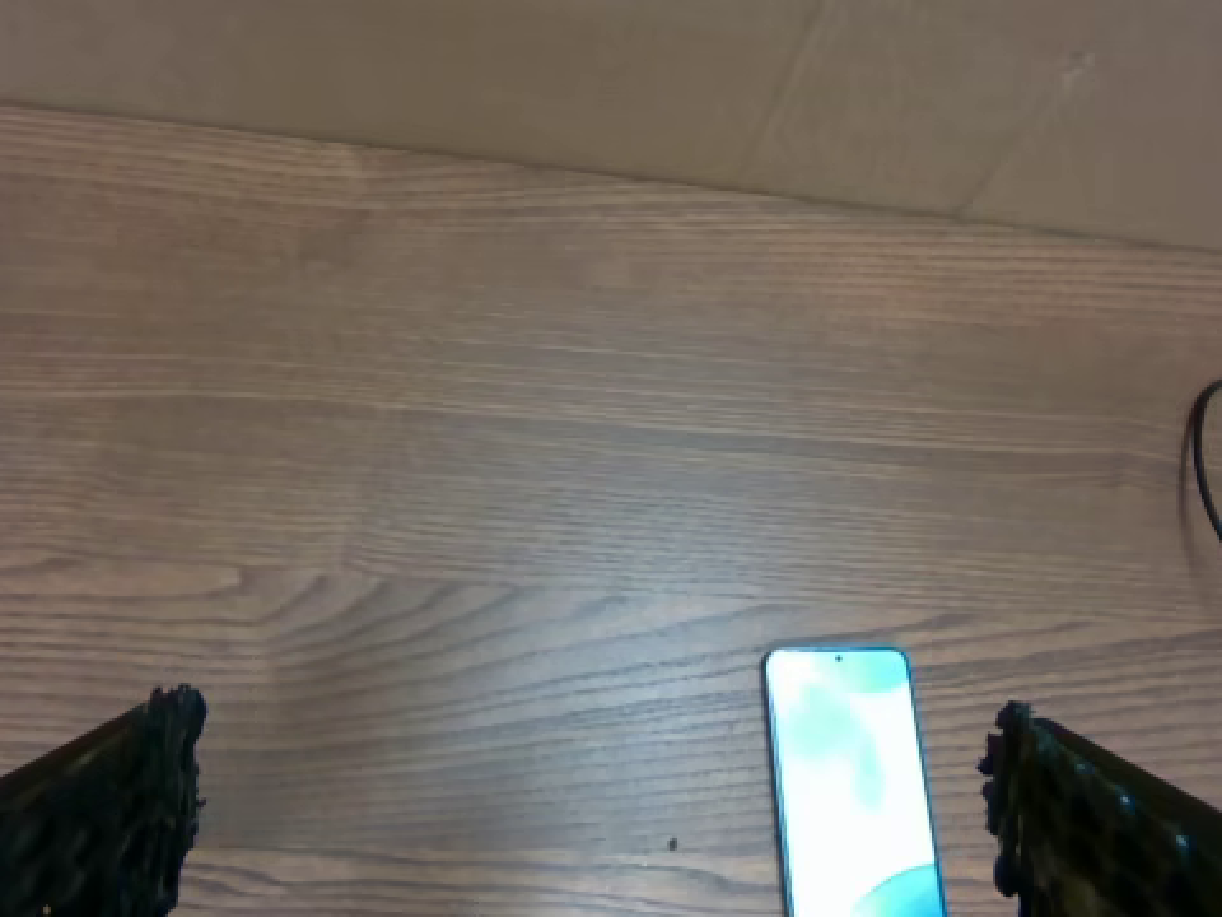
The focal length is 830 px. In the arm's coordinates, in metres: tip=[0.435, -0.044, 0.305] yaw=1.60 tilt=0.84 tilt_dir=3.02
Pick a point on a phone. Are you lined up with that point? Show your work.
Phone: pixel (846, 739)
Spot straight below the gripper: (492, 771)
Error right in the picture ≈ 0.170 m
Error up in the picture ≈ 0.016 m
Picture right, in the arm's axes = (cos(yaw), sin(yaw)) = (cos(1.60), sin(1.60)) = (-0.029, 1.000)
Picture up, in the arm's axes = (-sin(yaw), cos(yaw)) = (-1.000, -0.029)
Move = error right × picture right + error up × picture up = 0.170 × (-0.029, 1.000) + 0.016 × (-1.000, -0.029) = (-0.021, 0.170) m
New position = tip + move = (0.435, -0.044) + (-0.021, 0.170) = (0.414, 0.126) m
Length of the move = √((-0.021)² + 0.170²) = 0.171 m
Lined up (within 0.02 m)? 0.171 ≥ 0.02, so no
